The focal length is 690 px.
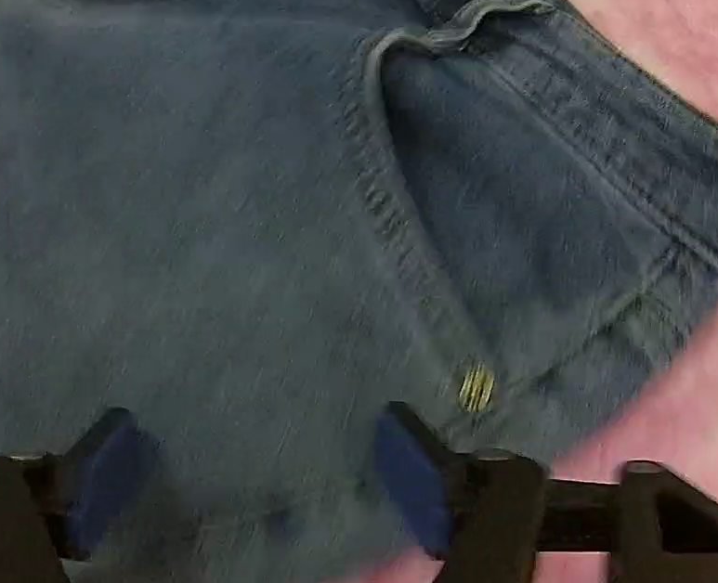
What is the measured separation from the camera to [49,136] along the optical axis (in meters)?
0.185

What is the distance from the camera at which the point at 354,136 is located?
18.7cm

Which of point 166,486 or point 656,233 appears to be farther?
point 656,233

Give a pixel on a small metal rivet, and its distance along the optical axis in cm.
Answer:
(474,382), 17.0 cm

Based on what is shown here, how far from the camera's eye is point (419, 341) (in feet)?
0.563

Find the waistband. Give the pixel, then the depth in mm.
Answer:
(609,85), 199 mm

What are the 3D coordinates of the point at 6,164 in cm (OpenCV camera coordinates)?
(-10.2, -3.7, 18.1)

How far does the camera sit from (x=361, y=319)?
0.567ft

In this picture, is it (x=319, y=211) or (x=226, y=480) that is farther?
(x=319, y=211)

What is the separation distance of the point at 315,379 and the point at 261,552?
1.75 inches

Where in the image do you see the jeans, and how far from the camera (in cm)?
[33, 159], 18.3 cm

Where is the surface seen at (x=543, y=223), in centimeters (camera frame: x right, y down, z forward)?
(5.1, -1.8, 18.6)

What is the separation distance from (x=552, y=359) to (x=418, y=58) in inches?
3.76

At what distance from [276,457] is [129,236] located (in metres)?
0.070

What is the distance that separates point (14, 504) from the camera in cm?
7.8

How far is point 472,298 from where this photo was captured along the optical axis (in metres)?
0.178

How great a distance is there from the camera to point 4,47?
195mm

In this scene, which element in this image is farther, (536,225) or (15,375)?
(536,225)

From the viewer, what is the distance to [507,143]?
0.630ft

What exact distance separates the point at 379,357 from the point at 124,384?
0.208 ft
